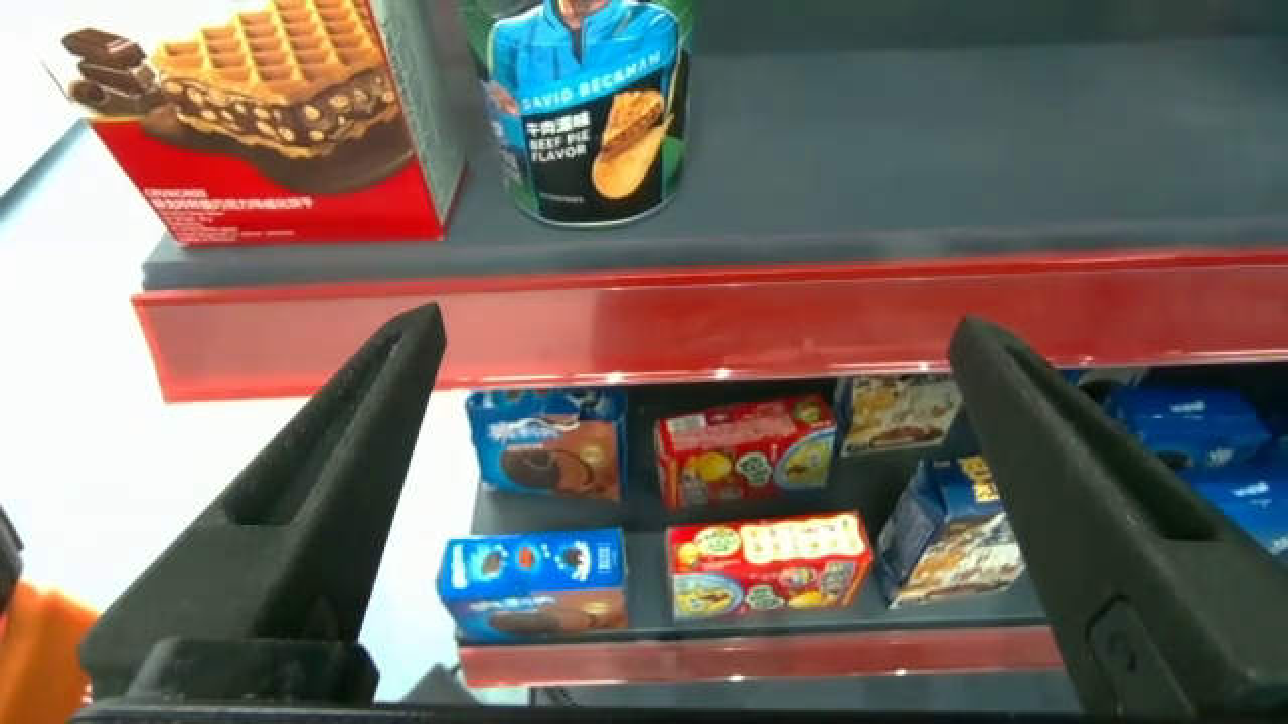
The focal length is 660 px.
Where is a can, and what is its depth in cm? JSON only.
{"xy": [584, 63], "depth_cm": 19.2}
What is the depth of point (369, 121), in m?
0.196
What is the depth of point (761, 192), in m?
0.242
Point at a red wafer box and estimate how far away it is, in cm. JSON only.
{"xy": [789, 564], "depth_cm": 48.4}
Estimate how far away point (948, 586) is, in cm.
51.3
